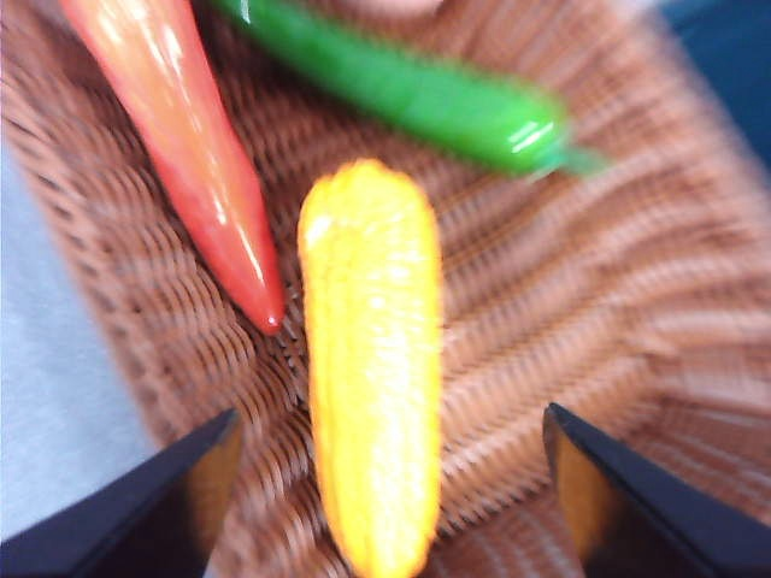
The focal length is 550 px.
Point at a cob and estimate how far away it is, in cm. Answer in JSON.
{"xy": [386, 482], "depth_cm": 17.0}
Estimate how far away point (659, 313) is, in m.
0.209
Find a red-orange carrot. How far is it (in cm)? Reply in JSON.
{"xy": [181, 146], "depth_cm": 19.2}
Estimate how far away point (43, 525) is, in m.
0.077
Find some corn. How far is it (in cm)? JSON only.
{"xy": [370, 363], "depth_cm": 17.3}
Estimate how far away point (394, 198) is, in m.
0.181
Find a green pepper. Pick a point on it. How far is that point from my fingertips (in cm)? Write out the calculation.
Where the fingertips would meet: at (399, 420), depth: about 12.3 cm
Green pepper: at (423, 95), depth: about 20.8 cm
Forward = object depth - fingertip depth = 20.8 - 12.3 = 8.5 cm
Right of the fingertips: about 1.0 cm
Down from the fingertips: about -10.3 cm
Distance = sqrt(forward^2 + right^2 + down^2) = sqrt(8.5^2 + 1.0^2 + (-10.3)^2) = 13.4 cm
